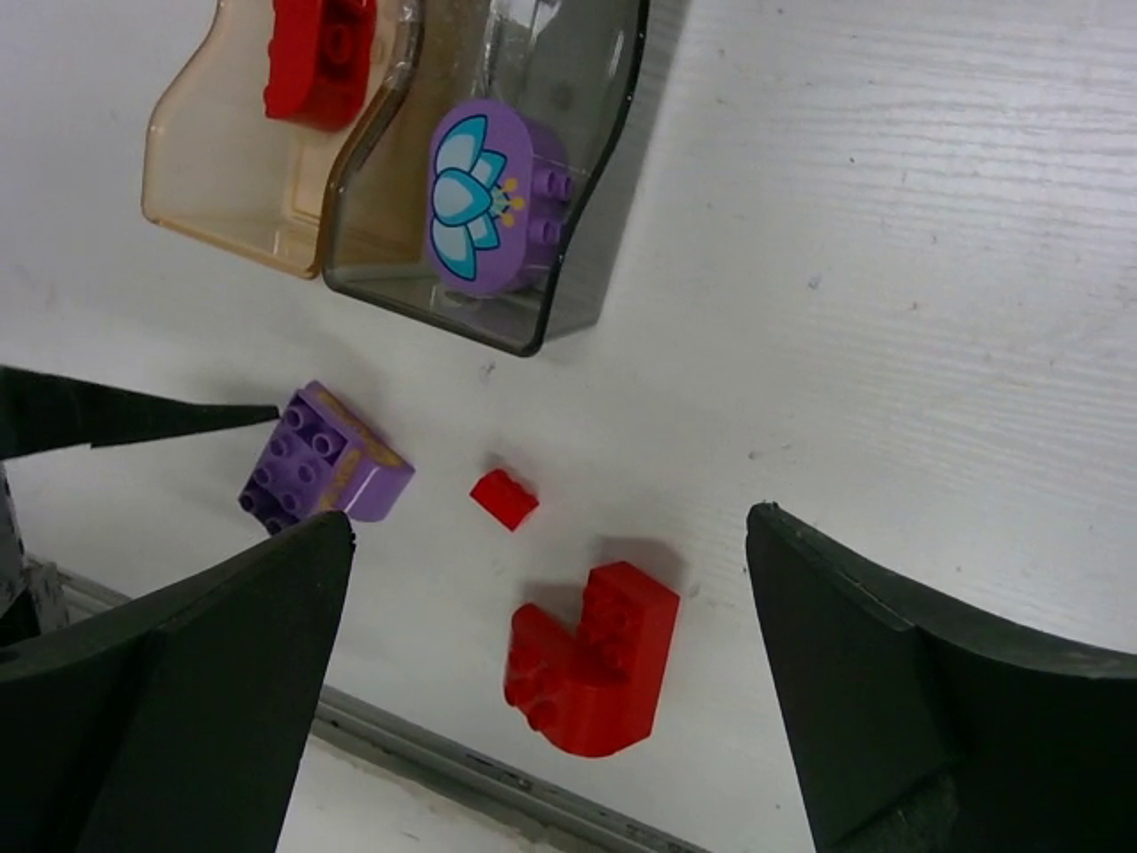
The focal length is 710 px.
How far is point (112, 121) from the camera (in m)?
0.326
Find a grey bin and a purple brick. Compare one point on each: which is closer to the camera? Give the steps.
Grey bin: pixel (594, 176), depth ≈ 20.4 cm
Purple brick: pixel (324, 461), depth ≈ 27.5 cm
Depths: 20.4 < 27.5
Answer: grey bin
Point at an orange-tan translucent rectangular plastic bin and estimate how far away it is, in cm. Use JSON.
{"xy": [212, 176], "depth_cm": 26.4}
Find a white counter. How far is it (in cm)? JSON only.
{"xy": [924, 269], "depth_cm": 22.3}
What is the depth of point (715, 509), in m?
0.265
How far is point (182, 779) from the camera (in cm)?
8.5
